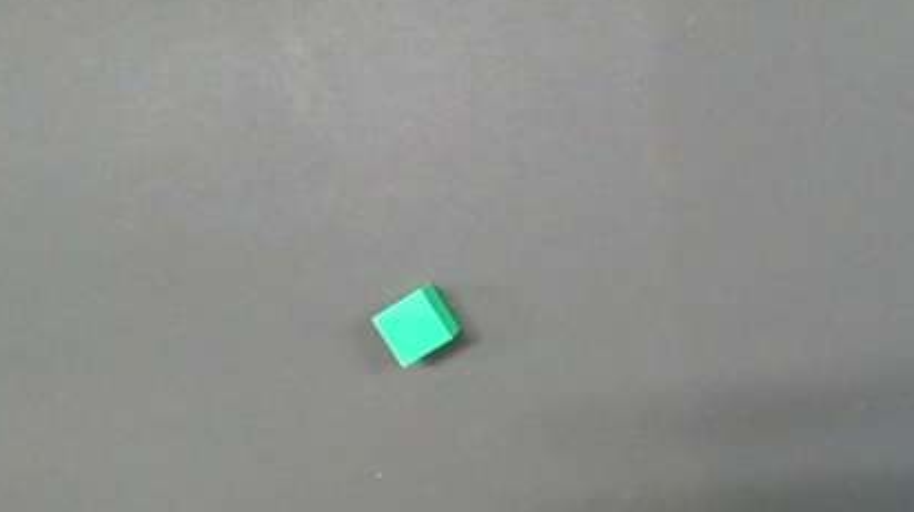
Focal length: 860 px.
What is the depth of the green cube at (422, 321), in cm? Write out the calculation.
Real size ~ 4.2 cm
Endpoints: (386, 344), (446, 307)
Apparent size = sqrt((446 - 386)**2 + (344 - 307)**2) = 70 px
Depth = focal length * real size / apparent size = 860 * 4.2 / 70 = 51.6 cm
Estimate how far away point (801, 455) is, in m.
0.541
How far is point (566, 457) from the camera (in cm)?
54.8
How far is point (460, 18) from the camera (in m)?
0.507
